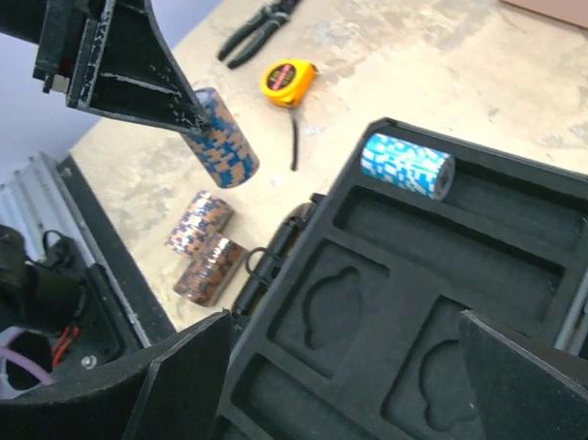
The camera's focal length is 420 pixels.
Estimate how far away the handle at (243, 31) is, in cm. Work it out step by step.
Physical span ≈ 9.8 cm
Opposite edges: (218, 55), (270, 8)
Apparent span = √((270 − 218)² + (55 − 8)²) = 70 px
Depth = focal length × physical span ÷ apparent span = 420 × 9.8 ÷ 70 = 58.8 cm
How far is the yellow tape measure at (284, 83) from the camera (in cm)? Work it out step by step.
Physical span ≈ 6.1 cm
Opposite edges: (273, 103), (299, 60)
Apparent span = √((299 − 273)² + (103 − 60)²) = 50 px
Depth = focal length × physical span ÷ apparent span = 420 × 6.1 ÷ 50 = 51.2 cm
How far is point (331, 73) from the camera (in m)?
0.50
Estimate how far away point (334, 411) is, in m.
0.30
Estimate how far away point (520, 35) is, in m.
0.43
